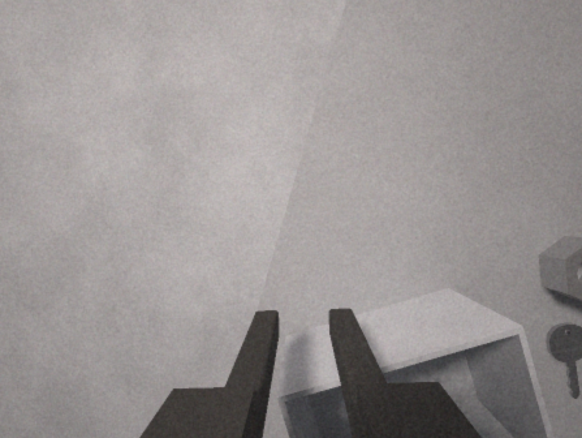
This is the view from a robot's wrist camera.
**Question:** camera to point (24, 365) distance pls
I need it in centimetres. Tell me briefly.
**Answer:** Maybe 21.0 cm.

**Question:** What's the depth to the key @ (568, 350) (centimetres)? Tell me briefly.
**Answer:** That's 18.8 cm.

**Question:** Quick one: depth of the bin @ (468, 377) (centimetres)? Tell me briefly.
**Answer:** Close to 19.1 cm.

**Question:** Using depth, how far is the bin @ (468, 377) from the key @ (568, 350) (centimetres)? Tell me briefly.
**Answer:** Somewhere around 7.3 cm.

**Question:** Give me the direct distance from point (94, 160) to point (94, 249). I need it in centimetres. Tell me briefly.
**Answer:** Looks like 6.3 cm.

